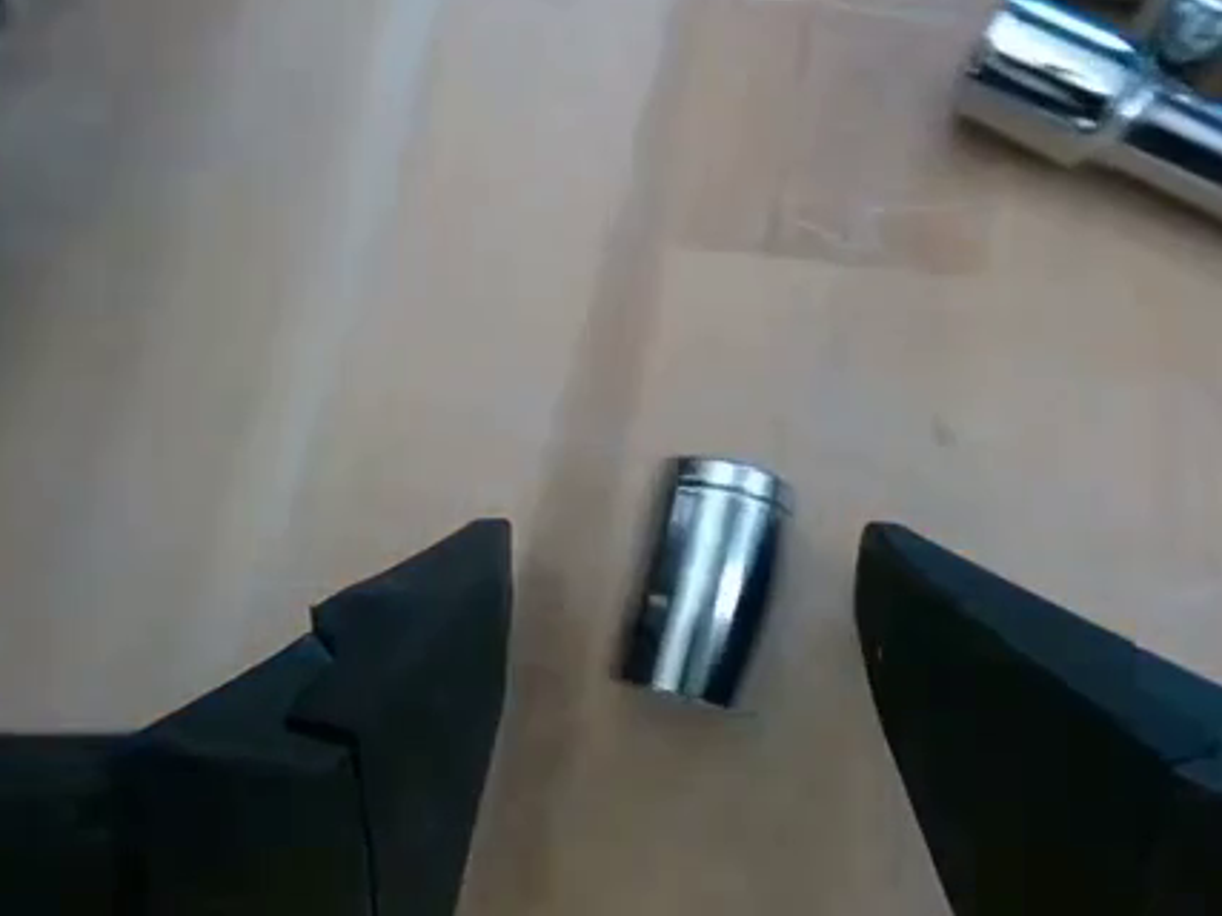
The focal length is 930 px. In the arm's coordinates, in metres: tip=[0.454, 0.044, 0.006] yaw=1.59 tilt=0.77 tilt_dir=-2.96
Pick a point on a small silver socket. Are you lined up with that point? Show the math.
Small silver socket: at (705, 582)
Going straight down, the gripper lands at: (657, 572)
Error right in the image ~ 0.006 m
Error up in the image ~ -0.003 m
Image right, in the arm's axes = (cos(yaw), sin(yaw)) = (cos(1.59), sin(1.59)) = (-0.019, 1.000)
Image up, in the arm's axes = (-sin(yaw), cos(yaw)) = (-1.000, -0.019)
Move = error right * image right + error up * image up = 0.006 * (-0.019, 1.000) + (-0.003) * (-1.000, -0.019) = (0.003, 0.006) m
Goal = tip + move = (0.454, 0.044) + (0.003, 0.006) = (0.457, 0.050) m
Distance to move = sqrt(0.003**2 + 0.006**2) = 0.007 m
Lined up (within 0.02 m)? 0.007 < 0.02, so yes
